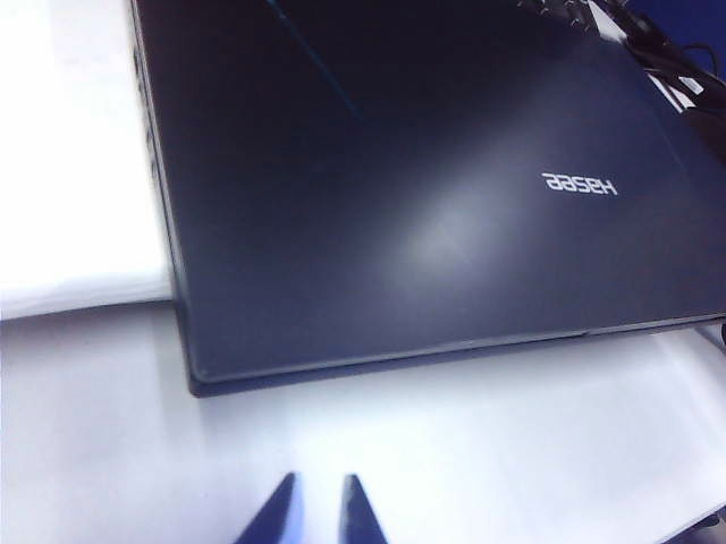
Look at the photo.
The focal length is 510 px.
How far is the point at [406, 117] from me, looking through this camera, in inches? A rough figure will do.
I'd estimate 8 inches.
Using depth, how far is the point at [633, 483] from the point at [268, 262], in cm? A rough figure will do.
Just about 22 centimeters.
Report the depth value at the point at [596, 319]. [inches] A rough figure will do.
The point at [596, 319] sits about 7 inches away.
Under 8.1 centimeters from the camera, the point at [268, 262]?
no
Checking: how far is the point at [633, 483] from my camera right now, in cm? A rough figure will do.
About 25 centimeters from the camera.
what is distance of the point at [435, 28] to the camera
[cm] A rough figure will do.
Somewhere near 27 centimeters.
